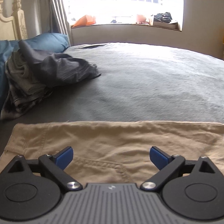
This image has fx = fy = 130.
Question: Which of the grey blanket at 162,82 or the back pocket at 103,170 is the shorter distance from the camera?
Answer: the back pocket

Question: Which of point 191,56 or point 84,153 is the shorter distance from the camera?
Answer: point 84,153

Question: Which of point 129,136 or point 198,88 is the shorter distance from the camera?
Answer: point 129,136

